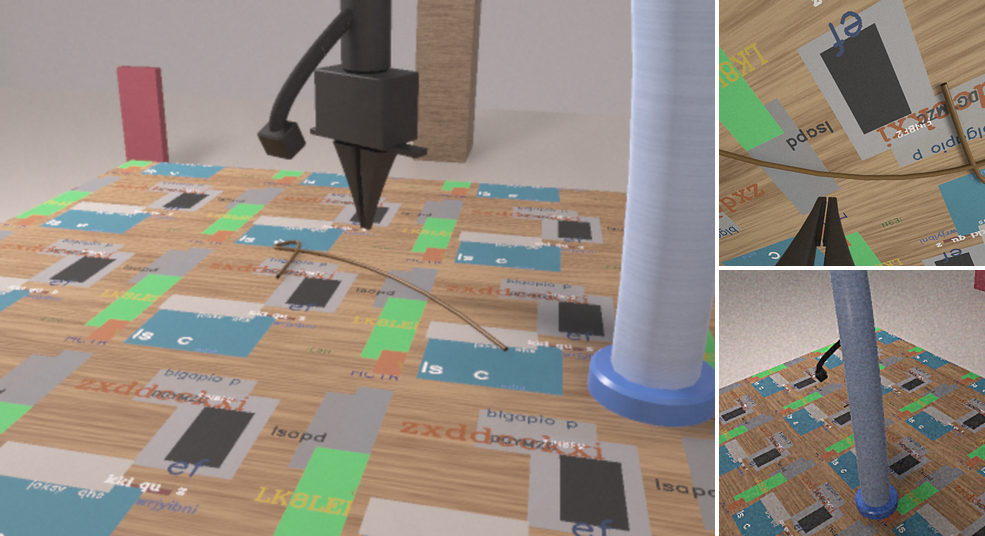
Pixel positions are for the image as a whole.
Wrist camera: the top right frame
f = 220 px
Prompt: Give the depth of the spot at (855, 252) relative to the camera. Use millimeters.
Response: Around 233 millimeters

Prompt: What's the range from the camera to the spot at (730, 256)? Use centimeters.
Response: Around 23.4 centimeters

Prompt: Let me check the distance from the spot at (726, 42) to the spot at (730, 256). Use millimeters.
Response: Around 221 millimeters

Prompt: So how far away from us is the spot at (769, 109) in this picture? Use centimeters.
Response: Around 15.3 centimeters

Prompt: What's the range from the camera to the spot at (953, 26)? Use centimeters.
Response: Around 13.0 centimeters

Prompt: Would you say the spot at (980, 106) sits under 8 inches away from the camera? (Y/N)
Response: Y

